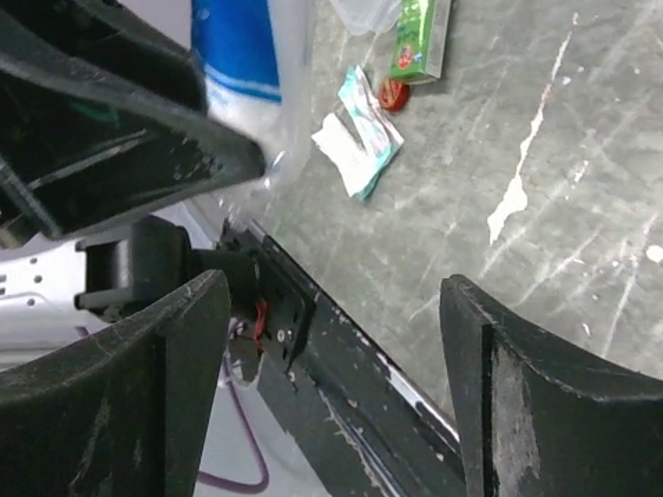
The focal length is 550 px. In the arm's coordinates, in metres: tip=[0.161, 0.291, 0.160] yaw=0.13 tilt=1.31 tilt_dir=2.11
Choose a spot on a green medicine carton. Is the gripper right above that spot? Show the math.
Green medicine carton: pixel (425, 4)
Where the gripper would land: (636, 299)
Offset right in the picture ~ -0.098 m
Offset up in the picture ~ 0.184 m
Picture right, in the arm's axes = (cos(yaw), sin(yaw)) = (cos(0.13), sin(0.13)) = (0.992, 0.130)
Picture up, in the arm's axes = (-sin(yaw), cos(yaw)) = (-0.130, 0.992)
Move = offset right * picture right + offset up * picture up = -0.098 * (0.992, 0.130) + 0.184 * (-0.130, 0.992) = (-0.121, 0.170) m
Goal = tip + move = (0.161, 0.291) + (-0.121, 0.170) = (0.040, 0.461) m
Length of the move = sqrt((-0.121)**2 + 0.170**2) = 0.209 m
Lined up (within 0.02 m)? 0.209 >= 0.02, so no
